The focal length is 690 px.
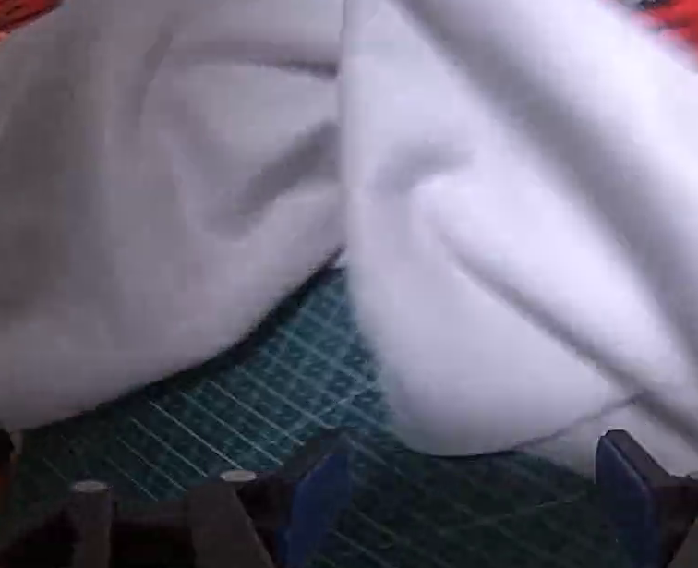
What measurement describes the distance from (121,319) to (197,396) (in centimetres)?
4.1

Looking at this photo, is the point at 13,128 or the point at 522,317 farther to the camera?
the point at 13,128

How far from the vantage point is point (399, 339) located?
8.87 inches

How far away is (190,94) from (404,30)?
0.090 metres

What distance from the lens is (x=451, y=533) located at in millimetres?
217

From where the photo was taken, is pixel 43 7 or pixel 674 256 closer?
pixel 674 256

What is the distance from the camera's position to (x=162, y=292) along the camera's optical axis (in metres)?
0.250

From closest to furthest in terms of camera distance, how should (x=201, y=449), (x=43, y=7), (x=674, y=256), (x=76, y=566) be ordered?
1. (x=76, y=566)
2. (x=674, y=256)
3. (x=201, y=449)
4. (x=43, y=7)

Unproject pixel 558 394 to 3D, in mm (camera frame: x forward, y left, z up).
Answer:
(214, -67, -36)

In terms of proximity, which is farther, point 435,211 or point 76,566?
point 435,211

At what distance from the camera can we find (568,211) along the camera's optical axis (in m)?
0.219

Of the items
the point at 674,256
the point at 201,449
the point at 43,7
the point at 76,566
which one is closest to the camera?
the point at 76,566

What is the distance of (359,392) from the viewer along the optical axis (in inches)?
9.29

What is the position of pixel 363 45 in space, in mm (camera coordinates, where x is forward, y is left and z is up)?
(231, -3, 83)

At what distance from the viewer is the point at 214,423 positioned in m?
0.247

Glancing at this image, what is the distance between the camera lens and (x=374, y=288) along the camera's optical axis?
227 millimetres

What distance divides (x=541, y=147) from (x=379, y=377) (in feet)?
0.312

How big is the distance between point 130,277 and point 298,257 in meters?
0.066

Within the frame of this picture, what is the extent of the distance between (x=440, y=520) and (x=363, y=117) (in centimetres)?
13.7

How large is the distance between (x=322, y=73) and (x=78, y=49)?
110mm

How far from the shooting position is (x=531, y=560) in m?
0.209

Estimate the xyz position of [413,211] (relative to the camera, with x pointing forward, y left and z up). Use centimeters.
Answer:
(22.8, -2.1, 2.4)

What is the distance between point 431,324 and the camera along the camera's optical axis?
8.80 inches
